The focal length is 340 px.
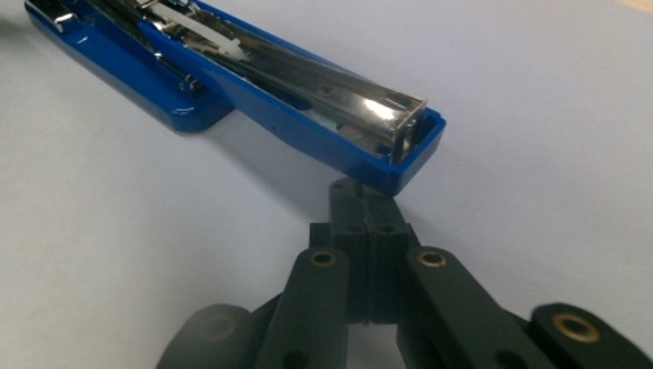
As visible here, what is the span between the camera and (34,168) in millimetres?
125

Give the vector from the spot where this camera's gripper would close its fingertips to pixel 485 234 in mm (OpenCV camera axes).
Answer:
(46, 11, 2)

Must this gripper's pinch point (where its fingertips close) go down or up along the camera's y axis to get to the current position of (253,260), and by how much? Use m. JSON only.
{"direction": "down", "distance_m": 0.018}

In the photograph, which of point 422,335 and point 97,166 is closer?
point 422,335

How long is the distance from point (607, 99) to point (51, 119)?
0.792 ft

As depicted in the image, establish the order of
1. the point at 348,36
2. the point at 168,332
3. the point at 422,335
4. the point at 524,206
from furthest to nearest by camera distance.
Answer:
1. the point at 348,36
2. the point at 524,206
3. the point at 168,332
4. the point at 422,335

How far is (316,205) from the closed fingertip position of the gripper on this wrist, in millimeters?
14

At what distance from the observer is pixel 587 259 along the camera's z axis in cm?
11.0

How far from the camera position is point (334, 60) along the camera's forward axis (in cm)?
16.2

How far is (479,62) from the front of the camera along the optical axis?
16.3cm

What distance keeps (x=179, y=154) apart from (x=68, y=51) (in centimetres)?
8.4

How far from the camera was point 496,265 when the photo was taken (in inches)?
4.26

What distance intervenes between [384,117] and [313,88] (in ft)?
0.077

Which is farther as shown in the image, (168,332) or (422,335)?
(168,332)

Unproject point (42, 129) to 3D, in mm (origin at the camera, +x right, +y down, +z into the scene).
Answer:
(-115, -22, 135)

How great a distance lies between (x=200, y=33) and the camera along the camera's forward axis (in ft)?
0.391

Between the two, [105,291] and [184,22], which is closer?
[105,291]

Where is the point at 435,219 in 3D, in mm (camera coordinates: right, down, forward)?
(38, 12, 117)

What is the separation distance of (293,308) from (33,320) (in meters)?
0.092

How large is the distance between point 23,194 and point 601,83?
9.66 inches

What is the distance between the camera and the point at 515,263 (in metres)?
0.109

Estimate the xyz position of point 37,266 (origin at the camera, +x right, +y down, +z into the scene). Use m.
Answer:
(-0.091, 0.026, 0.105)

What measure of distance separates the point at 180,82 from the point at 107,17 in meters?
0.050

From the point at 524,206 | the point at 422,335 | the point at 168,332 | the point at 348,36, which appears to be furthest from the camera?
the point at 348,36

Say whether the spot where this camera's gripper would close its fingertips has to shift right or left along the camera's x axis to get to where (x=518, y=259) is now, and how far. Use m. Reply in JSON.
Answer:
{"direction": "right", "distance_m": 0.055}

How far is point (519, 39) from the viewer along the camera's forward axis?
17.3 cm

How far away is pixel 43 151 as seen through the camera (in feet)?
0.423
